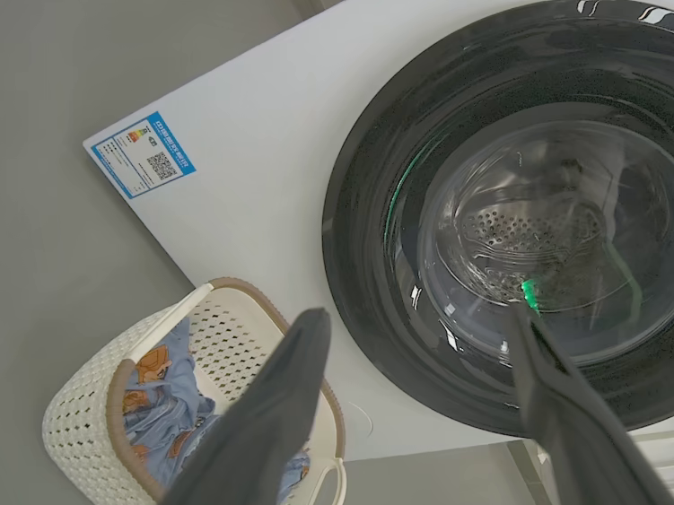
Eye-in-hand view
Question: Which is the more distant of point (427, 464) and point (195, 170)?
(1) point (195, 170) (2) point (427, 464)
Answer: 2

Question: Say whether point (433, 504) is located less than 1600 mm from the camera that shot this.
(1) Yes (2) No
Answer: 1

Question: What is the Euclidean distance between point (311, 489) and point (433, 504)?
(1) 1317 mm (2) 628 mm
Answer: 2

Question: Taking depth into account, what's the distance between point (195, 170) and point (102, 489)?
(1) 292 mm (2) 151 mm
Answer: 1

